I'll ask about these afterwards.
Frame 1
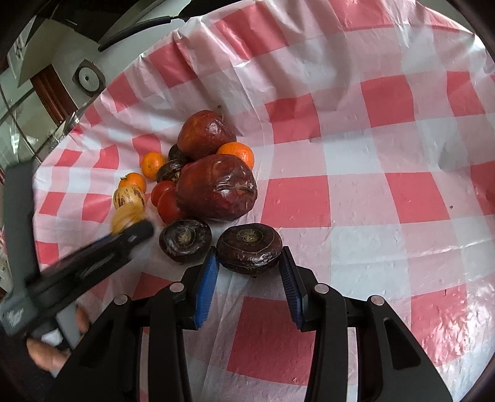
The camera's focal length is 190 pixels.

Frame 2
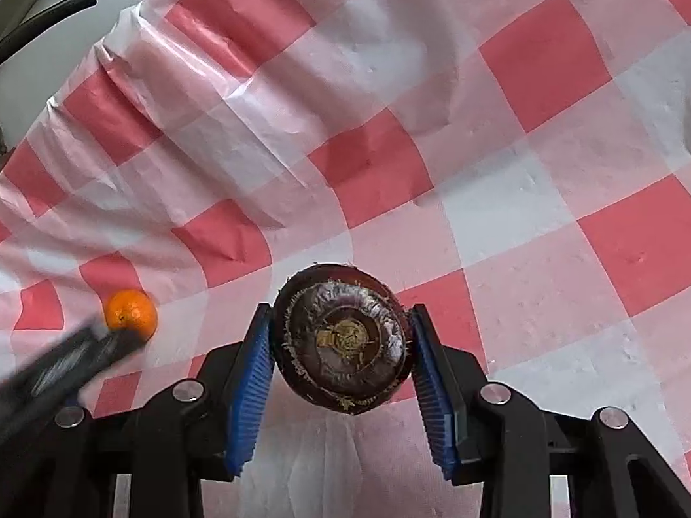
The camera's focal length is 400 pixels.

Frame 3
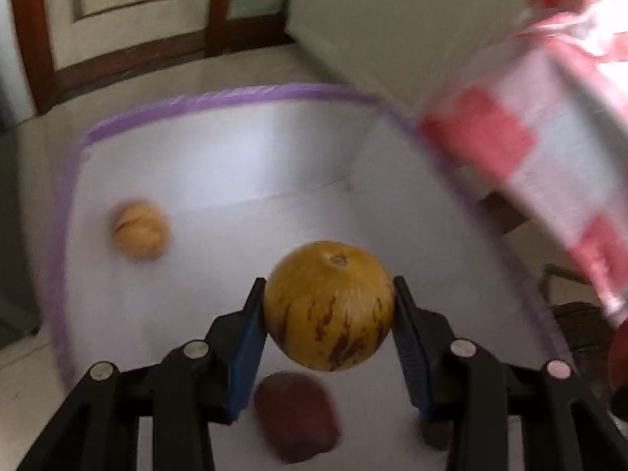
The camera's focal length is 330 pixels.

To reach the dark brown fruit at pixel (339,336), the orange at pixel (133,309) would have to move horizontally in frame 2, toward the right.
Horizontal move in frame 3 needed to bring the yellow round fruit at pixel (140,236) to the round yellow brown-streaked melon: right.
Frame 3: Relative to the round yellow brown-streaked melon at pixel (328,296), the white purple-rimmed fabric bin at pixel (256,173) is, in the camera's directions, 6.5 centimeters left, 5.4 centimeters up and 19.8 centimeters forward.
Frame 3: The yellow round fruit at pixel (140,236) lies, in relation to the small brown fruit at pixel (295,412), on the left side of it in the image.
